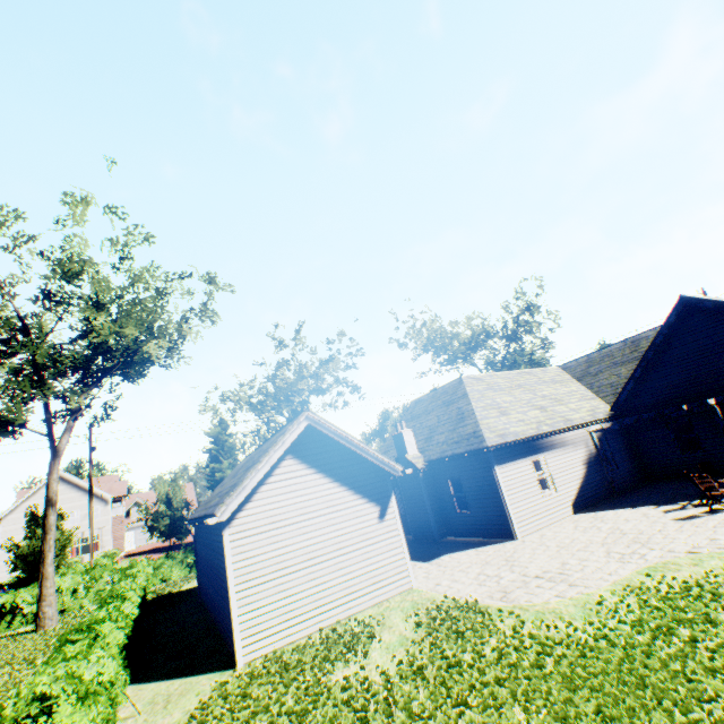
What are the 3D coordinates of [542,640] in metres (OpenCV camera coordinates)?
(3.17, 4.90, 6.36)

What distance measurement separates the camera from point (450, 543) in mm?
15258

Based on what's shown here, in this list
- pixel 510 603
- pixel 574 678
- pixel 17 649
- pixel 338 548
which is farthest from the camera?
pixel 17 649

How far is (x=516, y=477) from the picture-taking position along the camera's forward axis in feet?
47.5

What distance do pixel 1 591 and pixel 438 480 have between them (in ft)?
119

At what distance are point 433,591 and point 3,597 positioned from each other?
24938mm

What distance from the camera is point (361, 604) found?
10.1 m

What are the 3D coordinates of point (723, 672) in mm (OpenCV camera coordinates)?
(4700, 4038, 4707)

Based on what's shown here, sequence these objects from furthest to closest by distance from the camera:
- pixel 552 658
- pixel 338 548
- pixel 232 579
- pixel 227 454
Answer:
1. pixel 227 454
2. pixel 338 548
3. pixel 232 579
4. pixel 552 658

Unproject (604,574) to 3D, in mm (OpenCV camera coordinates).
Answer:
(5776, 5049, 8617)

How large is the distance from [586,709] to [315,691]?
175 inches

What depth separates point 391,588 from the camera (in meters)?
10.7

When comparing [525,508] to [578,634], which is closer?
[578,634]

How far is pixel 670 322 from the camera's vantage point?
1688 centimetres

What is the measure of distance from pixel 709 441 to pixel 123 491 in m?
57.3

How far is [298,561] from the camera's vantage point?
32.2 feet

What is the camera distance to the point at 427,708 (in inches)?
214

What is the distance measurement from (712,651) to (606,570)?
152 inches

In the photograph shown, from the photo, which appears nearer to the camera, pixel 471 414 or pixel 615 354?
pixel 471 414

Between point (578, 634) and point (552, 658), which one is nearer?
point (552, 658)

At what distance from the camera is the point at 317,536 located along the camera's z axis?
33.7ft

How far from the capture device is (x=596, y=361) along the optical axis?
24.0m

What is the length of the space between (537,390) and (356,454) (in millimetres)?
14261
